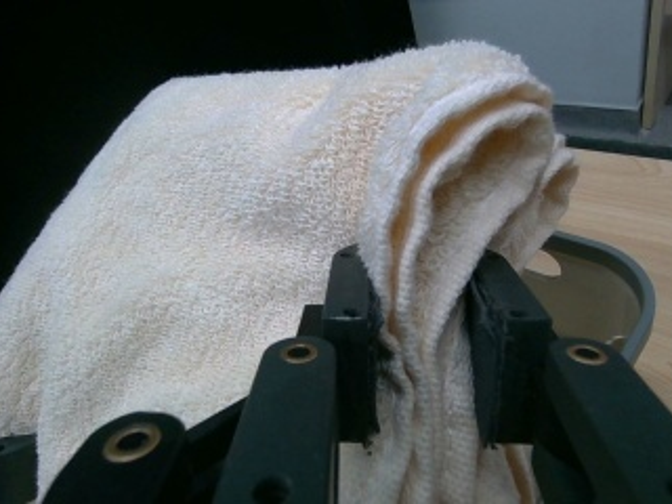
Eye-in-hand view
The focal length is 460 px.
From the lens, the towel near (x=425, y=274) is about 3 inches away.
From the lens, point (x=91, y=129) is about 34 inches away.
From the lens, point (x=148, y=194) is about 6 inches away.
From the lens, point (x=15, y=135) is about 31 inches away.
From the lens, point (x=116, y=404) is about 5 inches away.
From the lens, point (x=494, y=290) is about 3 inches away.
